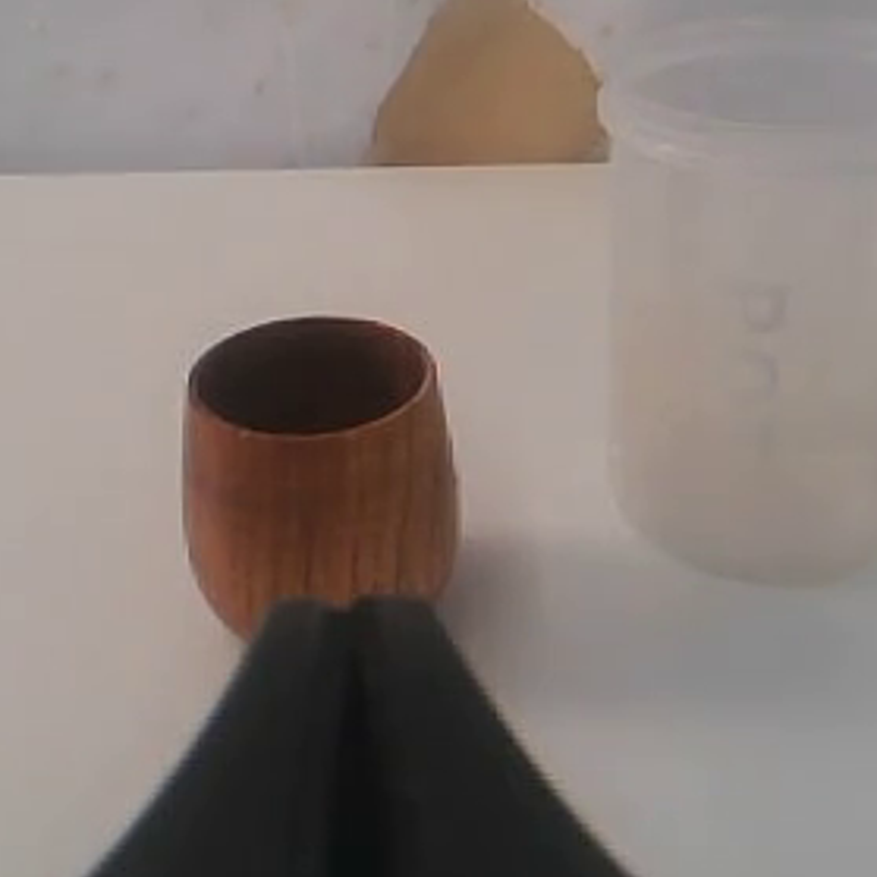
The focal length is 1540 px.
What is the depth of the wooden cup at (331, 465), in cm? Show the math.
Actual span ~ 6.9 cm
Endpoints: (183, 493), (449, 444)
Span in pixels = sqrt((449 - 183)**2 + (493 - 444)**2) = 270 px
Distance from the camera = focal length * actual span / span in pixels = 1540 * 6.9 / 270 = 39.4 cm
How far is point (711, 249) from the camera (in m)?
0.391
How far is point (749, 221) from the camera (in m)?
0.381
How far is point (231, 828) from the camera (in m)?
0.083
